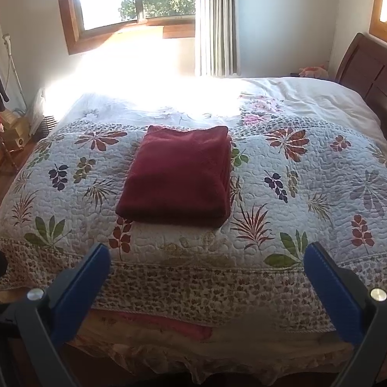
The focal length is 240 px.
**For this image, determine the depth of the dark red cloth at 178,180. Round it. Use a full sentence.**
From the lens, the dark red cloth at 178,180 is about 50 cm away.

**Looking at the picture, what's the actual width of the dark red cloth at 178,180? Round it. Use a full sentence.**
The width across the dark red cloth at 178,180 works out to 23 cm.

